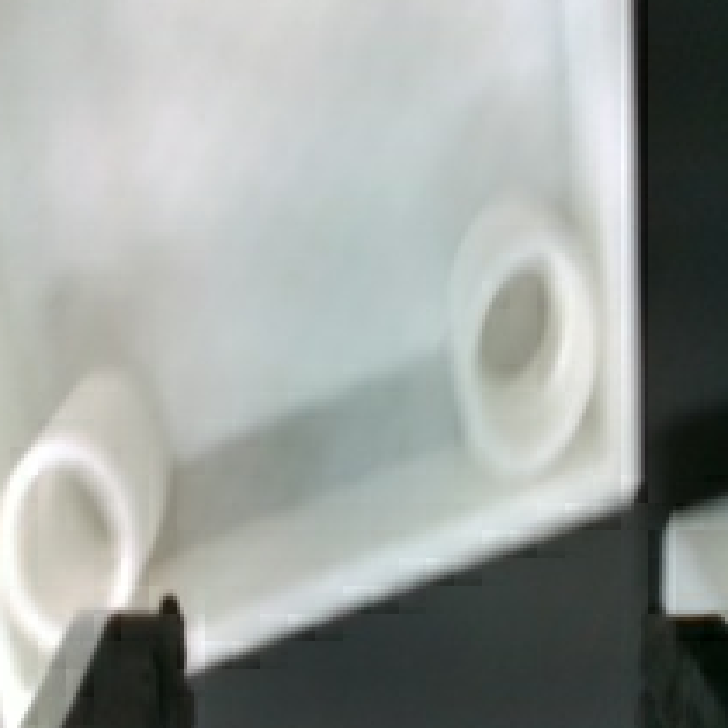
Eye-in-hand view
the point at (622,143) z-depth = 152 mm
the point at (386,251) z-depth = 155 mm
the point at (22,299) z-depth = 154 mm
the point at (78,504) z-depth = 156 mm
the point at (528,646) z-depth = 180 mm
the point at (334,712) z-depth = 181 mm
